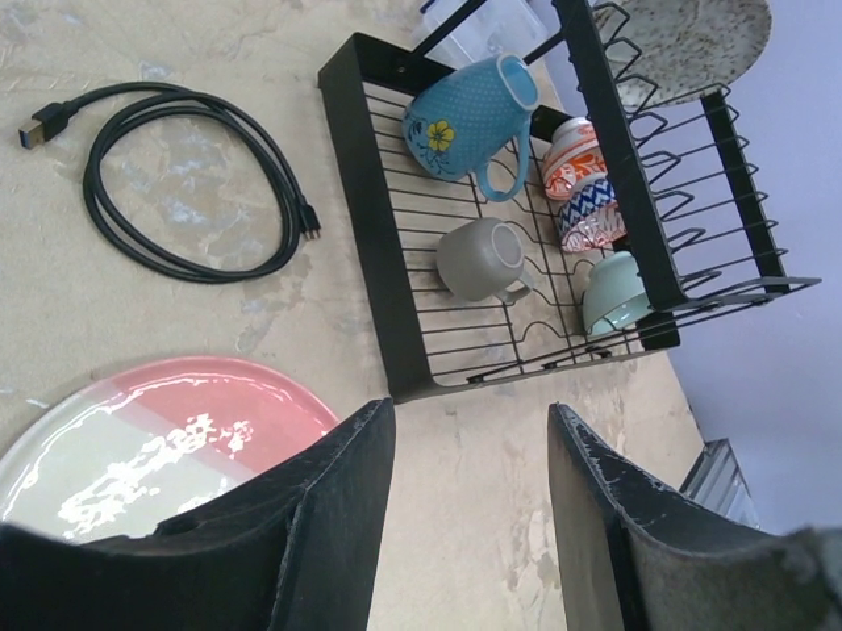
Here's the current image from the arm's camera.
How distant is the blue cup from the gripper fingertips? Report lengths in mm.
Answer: 370
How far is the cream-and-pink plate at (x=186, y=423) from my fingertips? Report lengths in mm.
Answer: 250
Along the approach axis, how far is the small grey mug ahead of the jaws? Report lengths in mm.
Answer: 265
